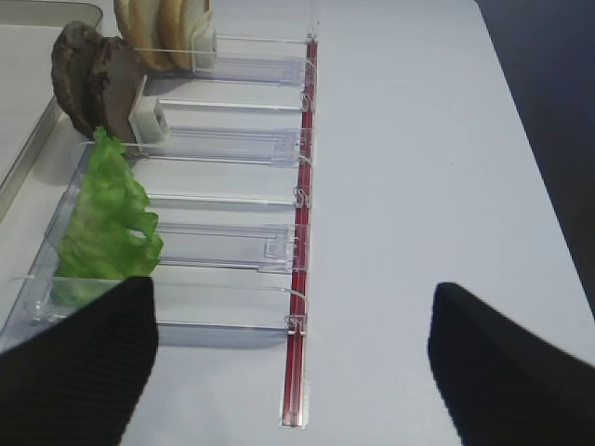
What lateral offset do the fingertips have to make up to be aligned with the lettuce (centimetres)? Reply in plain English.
Best guess: 11.4 centimeters to the left.
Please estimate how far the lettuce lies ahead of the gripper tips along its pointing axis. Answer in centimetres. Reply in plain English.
Around 14.8 centimeters forward.
